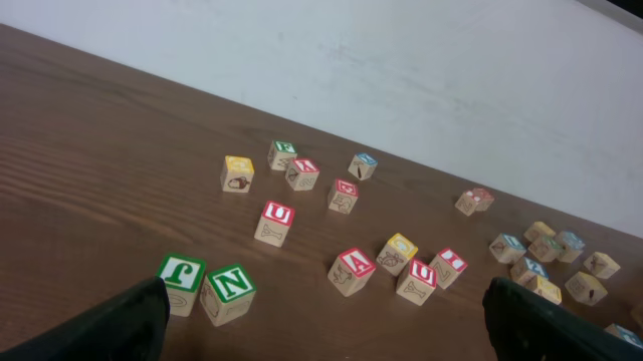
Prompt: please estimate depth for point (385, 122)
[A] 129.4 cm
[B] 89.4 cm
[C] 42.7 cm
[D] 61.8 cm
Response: [D]

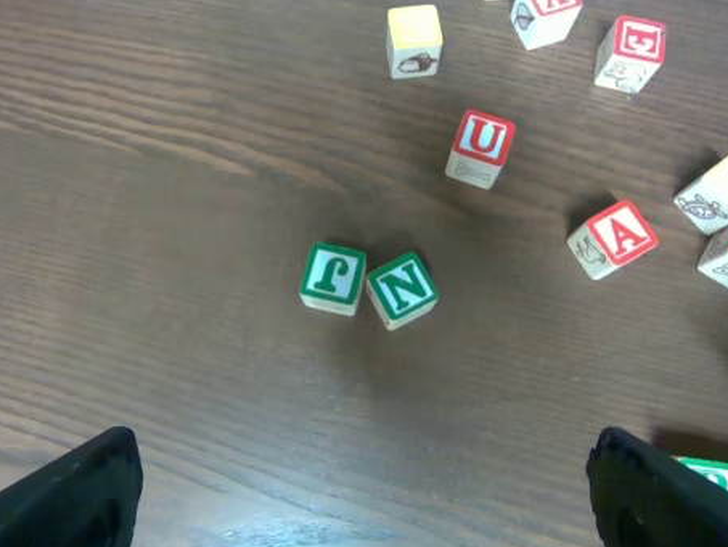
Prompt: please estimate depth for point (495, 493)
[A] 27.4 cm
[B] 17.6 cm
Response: [A]

